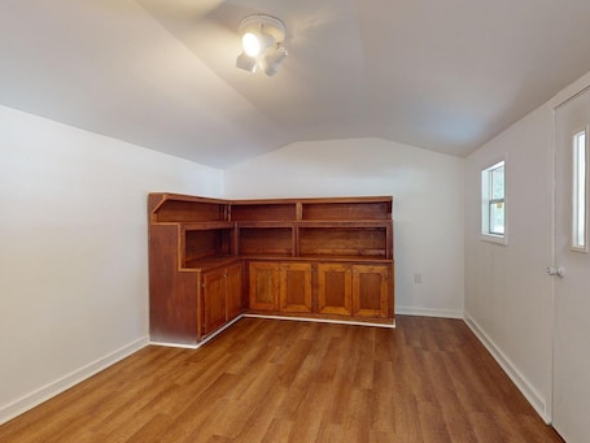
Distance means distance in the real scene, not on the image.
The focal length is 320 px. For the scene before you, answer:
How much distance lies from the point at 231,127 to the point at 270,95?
2.92ft

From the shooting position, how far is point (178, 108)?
288 centimetres

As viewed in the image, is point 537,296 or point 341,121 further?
point 341,121

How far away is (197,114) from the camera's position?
3096 millimetres

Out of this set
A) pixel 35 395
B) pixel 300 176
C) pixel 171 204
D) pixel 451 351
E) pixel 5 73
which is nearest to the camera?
pixel 5 73

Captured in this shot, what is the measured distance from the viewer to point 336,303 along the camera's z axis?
407cm

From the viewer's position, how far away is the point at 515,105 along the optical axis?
228cm

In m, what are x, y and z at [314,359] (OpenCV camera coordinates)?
(0.20, 1.33, 3.06)

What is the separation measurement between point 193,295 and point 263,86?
2206 mm

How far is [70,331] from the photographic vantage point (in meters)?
2.72

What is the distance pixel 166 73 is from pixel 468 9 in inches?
77.1

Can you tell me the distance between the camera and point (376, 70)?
7.37 feet

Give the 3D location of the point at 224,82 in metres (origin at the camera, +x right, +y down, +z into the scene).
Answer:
(-0.57, -1.14, 2.62)

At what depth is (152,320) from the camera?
139 inches

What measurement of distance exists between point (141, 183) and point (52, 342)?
5.37ft

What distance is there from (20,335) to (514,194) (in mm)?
3988

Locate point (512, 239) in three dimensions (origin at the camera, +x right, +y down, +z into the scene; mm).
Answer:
(1899, 157, 2667)

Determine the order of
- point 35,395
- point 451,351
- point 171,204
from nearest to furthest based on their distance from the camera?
point 35,395, point 451,351, point 171,204

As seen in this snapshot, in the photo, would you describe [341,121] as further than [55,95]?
Yes

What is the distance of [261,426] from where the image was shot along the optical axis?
6.89 ft

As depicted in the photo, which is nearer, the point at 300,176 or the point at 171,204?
the point at 171,204

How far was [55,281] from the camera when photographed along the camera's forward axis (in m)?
2.60

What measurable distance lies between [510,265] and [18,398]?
13.0 feet
